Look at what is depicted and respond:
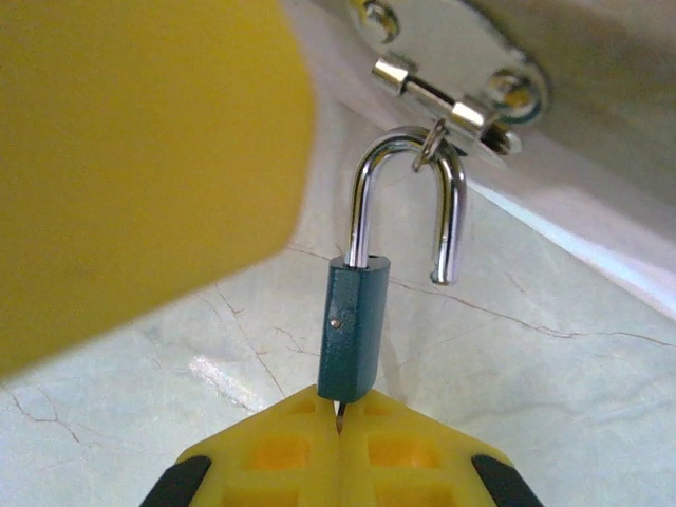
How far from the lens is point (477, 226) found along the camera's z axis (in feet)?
0.369

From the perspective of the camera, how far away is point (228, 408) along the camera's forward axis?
12.9 cm

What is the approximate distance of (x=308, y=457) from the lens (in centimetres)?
6.6

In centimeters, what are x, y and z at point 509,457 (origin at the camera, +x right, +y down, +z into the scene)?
(4.6, 5.3, 10.8)

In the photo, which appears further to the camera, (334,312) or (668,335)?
(668,335)

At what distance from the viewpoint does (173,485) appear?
58mm

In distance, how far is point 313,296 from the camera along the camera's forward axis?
0.124 metres

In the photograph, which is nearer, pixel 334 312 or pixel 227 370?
pixel 334 312

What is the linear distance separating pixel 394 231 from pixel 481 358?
42 millimetres

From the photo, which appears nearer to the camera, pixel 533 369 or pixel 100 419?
pixel 533 369

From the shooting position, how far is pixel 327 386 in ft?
0.263

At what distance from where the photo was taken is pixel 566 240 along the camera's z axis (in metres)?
0.106

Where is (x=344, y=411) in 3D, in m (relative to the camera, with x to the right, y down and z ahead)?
(0.002, 0.030, 0.079)

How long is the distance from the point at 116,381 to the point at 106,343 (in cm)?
1.4

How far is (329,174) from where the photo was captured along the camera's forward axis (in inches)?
4.87

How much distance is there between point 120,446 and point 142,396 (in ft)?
0.063

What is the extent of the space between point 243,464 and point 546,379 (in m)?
0.081

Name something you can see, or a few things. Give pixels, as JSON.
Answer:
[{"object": "small ring", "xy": [432, 143]}, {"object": "silver hasp plate", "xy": [455, 64]}]
